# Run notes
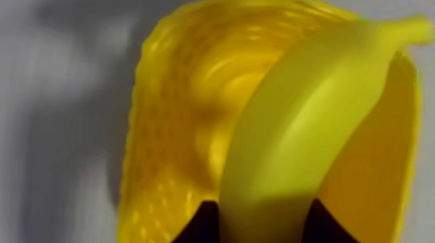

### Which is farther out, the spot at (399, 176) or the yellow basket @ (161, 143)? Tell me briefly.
The yellow basket @ (161, 143) is further.

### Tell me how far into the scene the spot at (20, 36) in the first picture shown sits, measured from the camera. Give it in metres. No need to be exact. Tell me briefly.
0.34 metres from the camera.

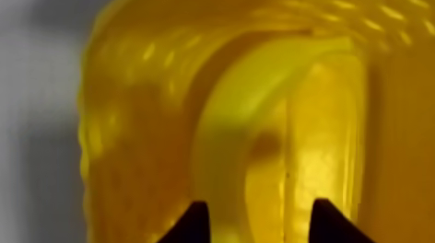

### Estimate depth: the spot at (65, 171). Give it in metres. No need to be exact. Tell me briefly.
0.25 metres.

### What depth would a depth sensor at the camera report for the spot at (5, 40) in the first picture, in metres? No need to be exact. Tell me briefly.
The spot at (5, 40) in the first picture sits about 0.34 metres away.

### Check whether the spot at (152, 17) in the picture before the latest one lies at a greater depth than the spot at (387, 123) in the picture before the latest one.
Yep

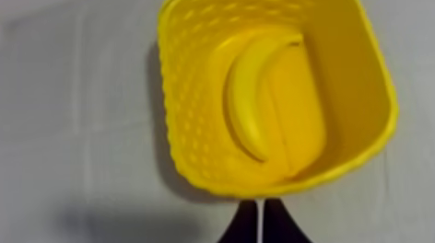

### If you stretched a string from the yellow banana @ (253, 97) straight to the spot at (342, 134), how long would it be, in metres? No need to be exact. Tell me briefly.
I get 0.10 metres.

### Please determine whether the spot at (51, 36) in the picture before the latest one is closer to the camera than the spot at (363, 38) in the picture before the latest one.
Nope

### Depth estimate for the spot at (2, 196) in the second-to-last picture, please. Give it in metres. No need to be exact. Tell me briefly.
That's 0.26 metres.

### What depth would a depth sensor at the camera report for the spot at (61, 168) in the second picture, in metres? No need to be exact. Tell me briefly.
Its depth is about 0.25 metres.

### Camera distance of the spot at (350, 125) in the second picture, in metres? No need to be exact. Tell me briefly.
I'd say 0.22 metres.

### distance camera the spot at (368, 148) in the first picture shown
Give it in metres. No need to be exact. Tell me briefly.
Looks like 0.26 metres.

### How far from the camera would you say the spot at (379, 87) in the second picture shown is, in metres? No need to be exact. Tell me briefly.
Its depth is about 0.21 metres.

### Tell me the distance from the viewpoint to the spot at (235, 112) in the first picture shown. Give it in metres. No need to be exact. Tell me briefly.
Roughly 0.32 metres from the viewpoint.

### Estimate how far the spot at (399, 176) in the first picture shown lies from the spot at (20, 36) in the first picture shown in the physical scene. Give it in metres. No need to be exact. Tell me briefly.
approx 0.38 metres

